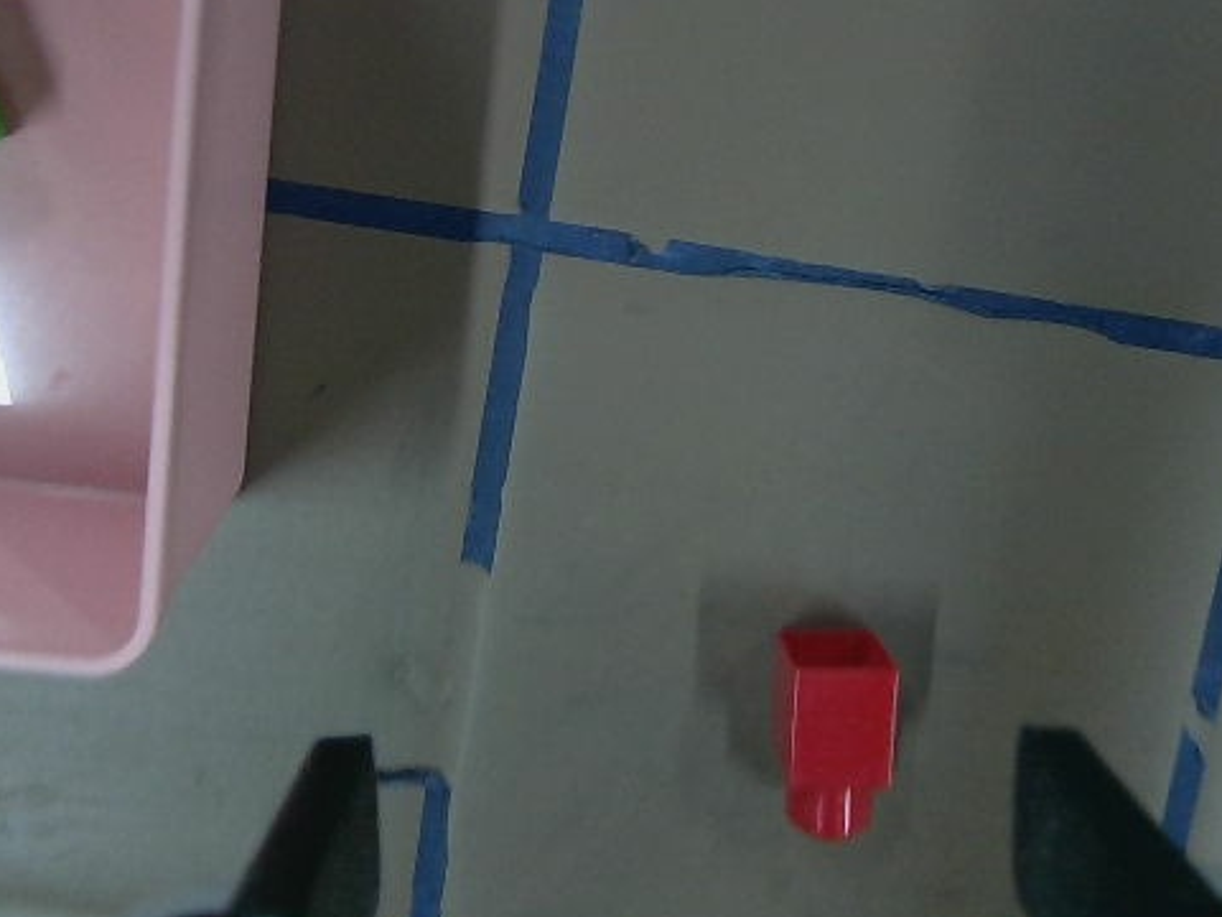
the small red one-stud plastic brick width across	34 millimetres
the small red one-stud plastic brick longest visible dimension	62 millimetres
camera depth of the small red one-stud plastic brick	342 millimetres
